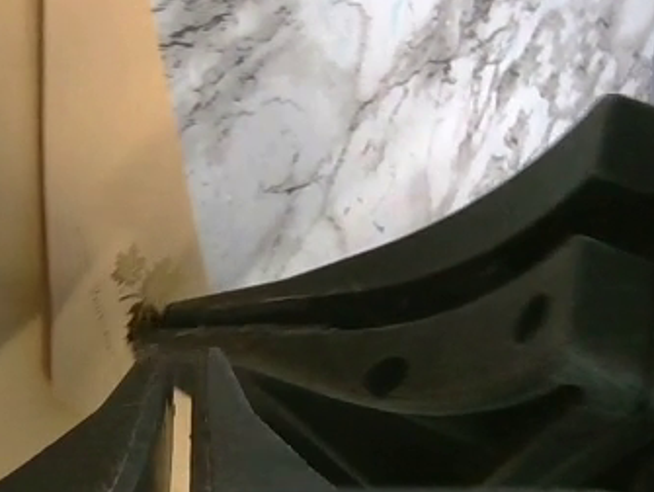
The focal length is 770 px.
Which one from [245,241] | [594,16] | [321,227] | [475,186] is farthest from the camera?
[594,16]

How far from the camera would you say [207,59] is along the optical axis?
0.626ft

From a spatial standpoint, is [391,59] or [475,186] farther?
[475,186]

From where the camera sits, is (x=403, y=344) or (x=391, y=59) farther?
(x=391, y=59)

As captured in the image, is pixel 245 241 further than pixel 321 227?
No

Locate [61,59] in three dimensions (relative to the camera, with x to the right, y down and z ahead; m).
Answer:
(-0.054, -0.038, 0.152)

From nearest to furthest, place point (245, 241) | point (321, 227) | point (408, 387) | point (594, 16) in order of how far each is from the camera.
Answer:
point (408, 387) → point (245, 241) → point (321, 227) → point (594, 16)

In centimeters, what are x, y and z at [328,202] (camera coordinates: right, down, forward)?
(0.0, -1.5, 26.0)

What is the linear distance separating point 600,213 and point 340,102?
0.464 feet

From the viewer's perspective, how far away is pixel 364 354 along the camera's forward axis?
0.469 feet

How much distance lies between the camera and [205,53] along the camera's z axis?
0.190m

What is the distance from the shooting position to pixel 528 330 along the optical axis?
0.370 feet

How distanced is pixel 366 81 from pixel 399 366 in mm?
148

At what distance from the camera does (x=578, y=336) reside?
10.1 cm

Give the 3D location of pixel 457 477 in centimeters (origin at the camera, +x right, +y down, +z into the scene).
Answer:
(2.3, 4.2, 14.1)

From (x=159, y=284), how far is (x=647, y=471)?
0.125m

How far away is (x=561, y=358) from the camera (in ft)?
0.331

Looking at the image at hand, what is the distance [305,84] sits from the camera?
23.1cm

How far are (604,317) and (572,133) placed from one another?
0.039m

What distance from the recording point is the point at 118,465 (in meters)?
0.086

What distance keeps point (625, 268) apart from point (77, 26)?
11.3 cm

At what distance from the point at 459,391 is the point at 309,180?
13.9 centimetres

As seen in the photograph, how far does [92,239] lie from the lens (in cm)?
17.0
